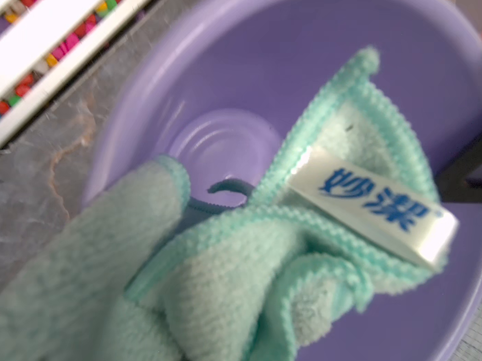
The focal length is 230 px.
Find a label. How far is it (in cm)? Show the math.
Pixel: (384, 205)
Edge pixels: (358, 233), (387, 179)
Apparent span = √((387 − 358)² + (233 − 179)²) = 61 px
Actual span ≈ 1.5 cm
Distance = focal length × actual span / apparent span = 230 × 1.5 / 61 = 5.7 cm
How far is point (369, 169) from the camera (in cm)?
6.4
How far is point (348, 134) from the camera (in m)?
0.064
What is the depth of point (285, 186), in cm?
6.4
